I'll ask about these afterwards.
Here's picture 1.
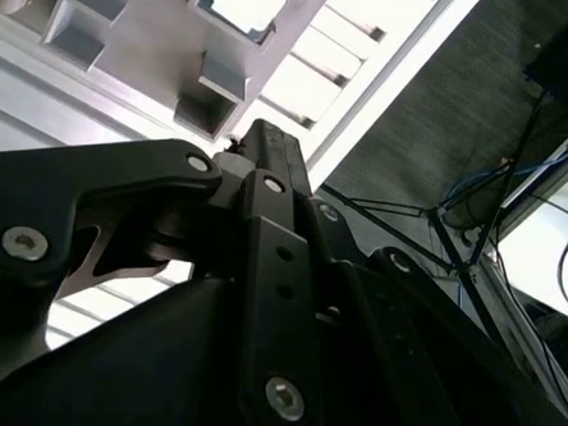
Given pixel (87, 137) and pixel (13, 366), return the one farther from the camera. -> It's pixel (87, 137).
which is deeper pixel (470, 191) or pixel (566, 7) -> Pixel (470, 191) is further away.
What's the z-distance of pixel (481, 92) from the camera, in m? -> Depth: 1.288 metres.
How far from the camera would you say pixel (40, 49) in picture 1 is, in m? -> Maybe 0.333 metres.
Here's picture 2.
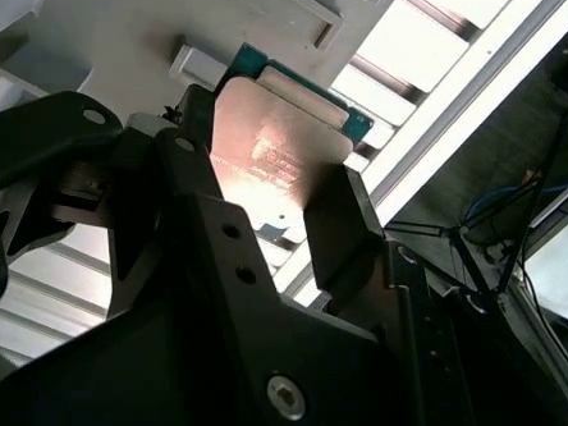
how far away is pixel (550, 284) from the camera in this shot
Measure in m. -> Maybe 1.374 metres.
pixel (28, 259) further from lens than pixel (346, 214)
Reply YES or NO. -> YES.
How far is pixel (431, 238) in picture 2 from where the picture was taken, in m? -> Looks like 1.317 metres.
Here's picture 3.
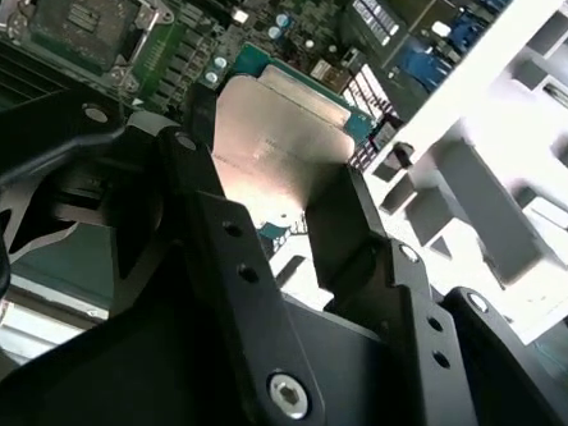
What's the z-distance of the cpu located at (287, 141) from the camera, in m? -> 0.147 metres or so.
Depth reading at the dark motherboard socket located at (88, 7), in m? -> About 0.307 metres.
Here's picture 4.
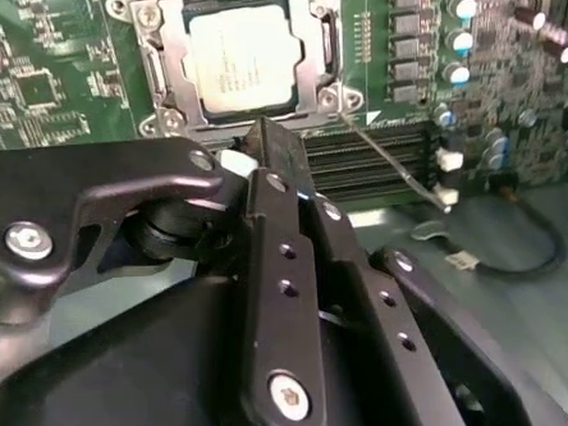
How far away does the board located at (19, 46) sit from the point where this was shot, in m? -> Close to 0.200 metres.
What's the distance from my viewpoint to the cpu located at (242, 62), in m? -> The depth is 0.207 metres.
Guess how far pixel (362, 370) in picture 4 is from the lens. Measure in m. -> Approximately 0.084 metres.
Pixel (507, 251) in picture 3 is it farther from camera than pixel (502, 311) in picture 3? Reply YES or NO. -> NO.
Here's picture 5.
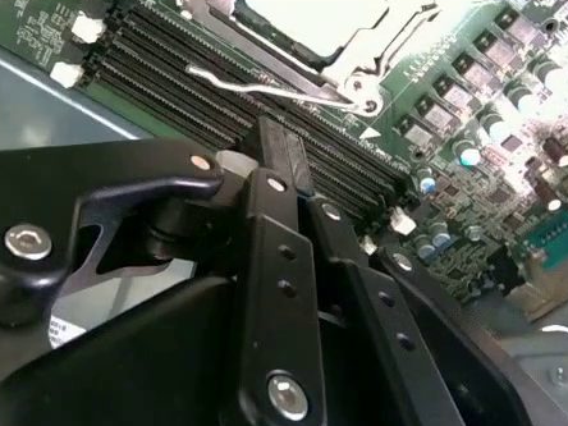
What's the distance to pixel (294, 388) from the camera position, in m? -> 0.066 metres from the camera.
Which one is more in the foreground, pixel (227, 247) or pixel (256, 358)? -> It looks like pixel (256, 358) is nearer.
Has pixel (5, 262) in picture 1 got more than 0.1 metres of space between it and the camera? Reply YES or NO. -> NO.
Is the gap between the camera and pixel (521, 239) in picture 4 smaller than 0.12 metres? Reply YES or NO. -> NO.
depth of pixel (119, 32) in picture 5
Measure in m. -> Approximately 0.178 metres.
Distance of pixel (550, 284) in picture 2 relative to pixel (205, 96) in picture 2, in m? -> roughly 1.438 metres
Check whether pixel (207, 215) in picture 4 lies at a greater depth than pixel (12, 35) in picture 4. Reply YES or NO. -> NO.
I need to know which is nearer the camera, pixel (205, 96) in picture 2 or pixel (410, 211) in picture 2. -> That's pixel (205, 96) in picture 2.
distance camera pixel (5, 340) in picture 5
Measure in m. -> That's 0.066 metres.
